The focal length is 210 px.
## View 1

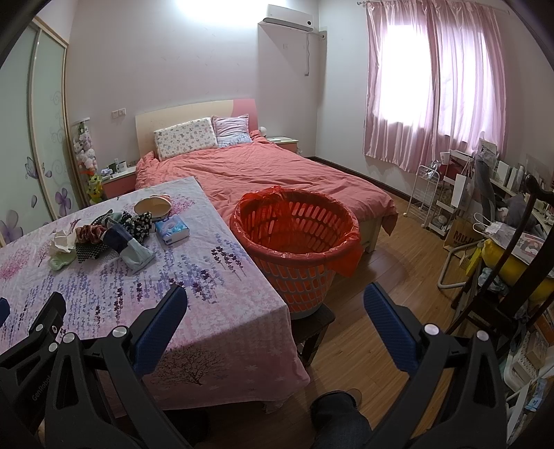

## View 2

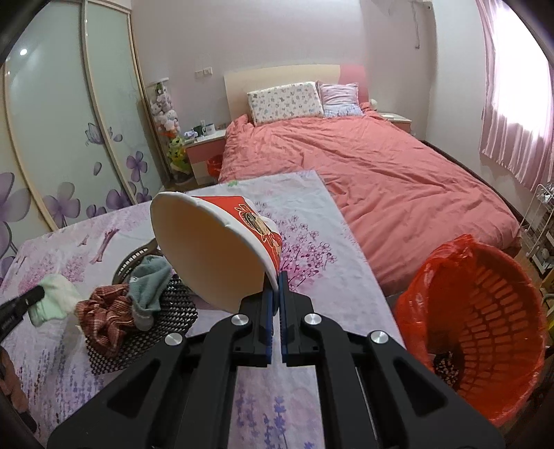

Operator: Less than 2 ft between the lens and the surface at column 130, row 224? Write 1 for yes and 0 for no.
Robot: 1
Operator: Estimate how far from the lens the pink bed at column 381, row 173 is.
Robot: 2.9 ft.
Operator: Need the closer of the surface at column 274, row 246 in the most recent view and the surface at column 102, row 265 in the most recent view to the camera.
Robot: Closer: the surface at column 274, row 246 in the most recent view
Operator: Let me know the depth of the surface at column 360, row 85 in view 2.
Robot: About 5.7 ft.
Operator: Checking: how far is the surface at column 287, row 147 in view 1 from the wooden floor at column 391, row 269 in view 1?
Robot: It's about 6.2 ft.
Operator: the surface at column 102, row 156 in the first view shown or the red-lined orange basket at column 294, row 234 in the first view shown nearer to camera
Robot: The nearer one is the red-lined orange basket at column 294, row 234 in the first view shown.
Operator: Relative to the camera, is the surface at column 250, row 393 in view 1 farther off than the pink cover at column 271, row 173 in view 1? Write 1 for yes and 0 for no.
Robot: 0
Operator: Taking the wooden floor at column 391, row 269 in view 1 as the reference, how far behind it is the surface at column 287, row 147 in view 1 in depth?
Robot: It's 4.2 ft deeper.
